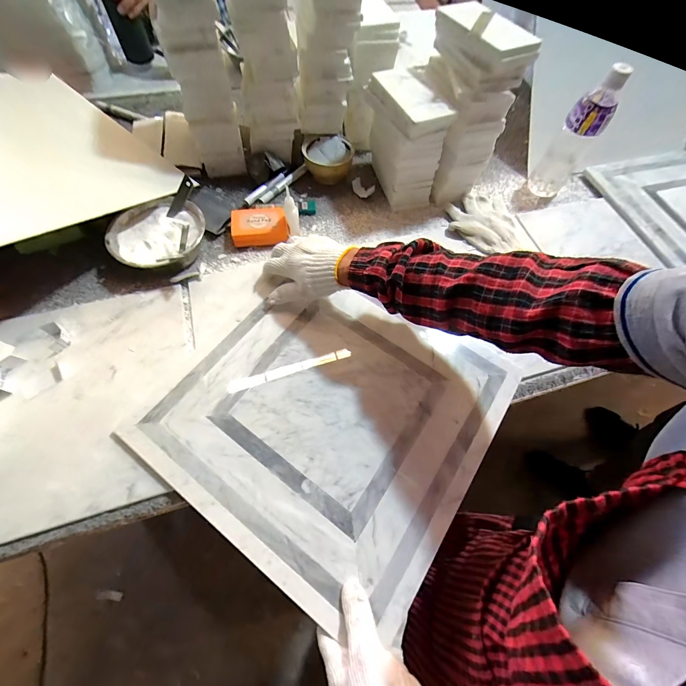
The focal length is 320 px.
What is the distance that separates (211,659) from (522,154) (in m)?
1.54

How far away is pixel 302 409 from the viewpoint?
422mm

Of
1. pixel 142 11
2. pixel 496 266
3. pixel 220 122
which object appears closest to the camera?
pixel 496 266

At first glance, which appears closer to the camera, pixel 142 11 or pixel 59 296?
pixel 59 296

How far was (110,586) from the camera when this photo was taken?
0.97 metres

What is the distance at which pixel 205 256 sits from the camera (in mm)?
554

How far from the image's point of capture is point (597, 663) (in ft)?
0.57

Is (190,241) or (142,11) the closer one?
(190,241)

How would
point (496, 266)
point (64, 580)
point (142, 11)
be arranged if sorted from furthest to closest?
point (64, 580)
point (142, 11)
point (496, 266)

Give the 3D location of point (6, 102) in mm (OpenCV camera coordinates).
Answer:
(-571, -408, 539)

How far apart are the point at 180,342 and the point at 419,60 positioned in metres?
0.91

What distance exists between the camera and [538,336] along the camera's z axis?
0.28m

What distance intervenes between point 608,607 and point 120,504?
463 mm

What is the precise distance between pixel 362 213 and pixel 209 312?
0.34 m

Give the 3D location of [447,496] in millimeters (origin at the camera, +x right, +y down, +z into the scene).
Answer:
(127, 187, 387)

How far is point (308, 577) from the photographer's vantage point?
344 mm

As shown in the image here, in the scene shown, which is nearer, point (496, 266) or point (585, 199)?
point (496, 266)

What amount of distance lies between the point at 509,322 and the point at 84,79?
1.07 meters

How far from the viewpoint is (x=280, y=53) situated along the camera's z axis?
52.6cm

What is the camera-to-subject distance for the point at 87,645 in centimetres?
89.5

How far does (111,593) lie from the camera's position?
0.96 metres

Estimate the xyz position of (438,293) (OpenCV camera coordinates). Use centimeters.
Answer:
(10.0, -5.1, 33.2)

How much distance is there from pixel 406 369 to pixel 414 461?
12.2 cm
